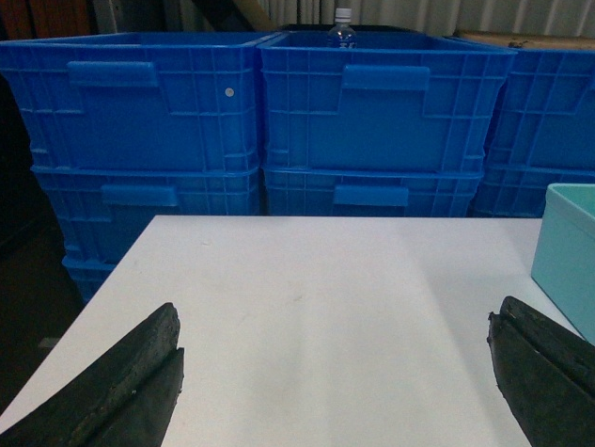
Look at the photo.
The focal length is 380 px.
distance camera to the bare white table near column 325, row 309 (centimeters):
37
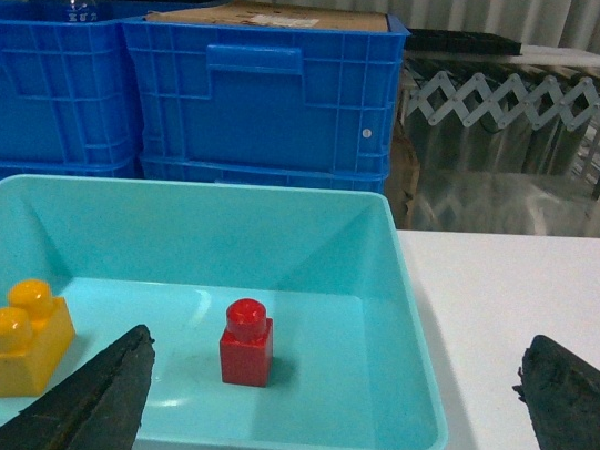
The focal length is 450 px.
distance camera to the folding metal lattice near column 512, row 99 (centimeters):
128
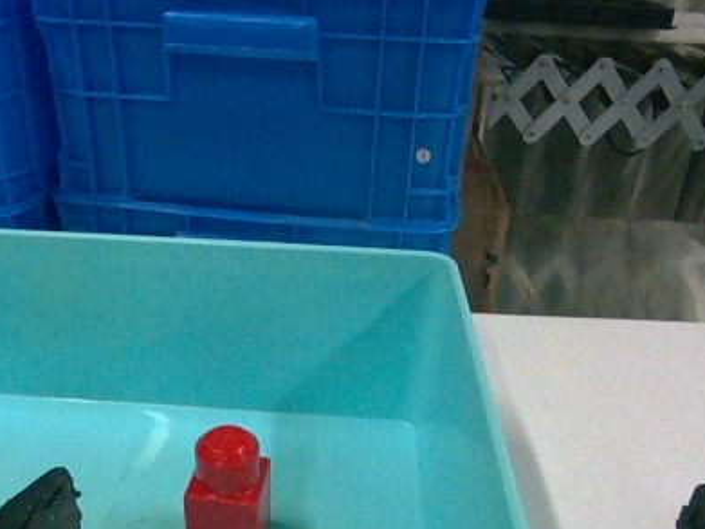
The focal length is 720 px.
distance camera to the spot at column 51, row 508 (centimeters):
8
